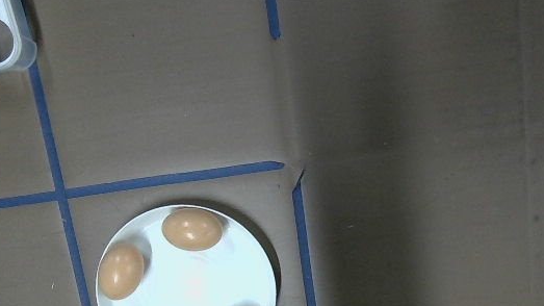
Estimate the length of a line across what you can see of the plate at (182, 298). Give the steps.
Real size ≈ 18.2 cm
Edge pixels: (96, 289), (277, 289)
Size in the image = 277 - 96 = 181 px
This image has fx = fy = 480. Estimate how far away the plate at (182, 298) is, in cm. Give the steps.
Distance from the camera = focal length * real size / size in the image = 480 * 18.2 / 181 = 48.3 cm
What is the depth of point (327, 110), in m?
0.48
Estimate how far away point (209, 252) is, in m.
0.50
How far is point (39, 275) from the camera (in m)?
0.51
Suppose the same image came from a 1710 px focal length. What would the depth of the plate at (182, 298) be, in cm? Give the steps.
Distance from the camera = focal length * real size / size in the image = 1710 * 18.2 / 181 = 171.9 cm
